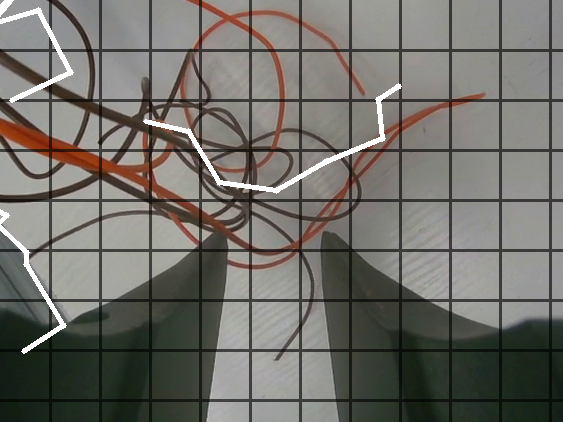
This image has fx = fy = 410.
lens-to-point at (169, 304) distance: 3.4 inches
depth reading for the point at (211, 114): 8.6 inches
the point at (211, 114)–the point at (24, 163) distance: 4.8 inches
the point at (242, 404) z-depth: 8.8 inches
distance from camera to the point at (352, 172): 8.1 inches
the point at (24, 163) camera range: 9.5 inches
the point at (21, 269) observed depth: 9.7 inches
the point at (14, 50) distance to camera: 9.4 inches
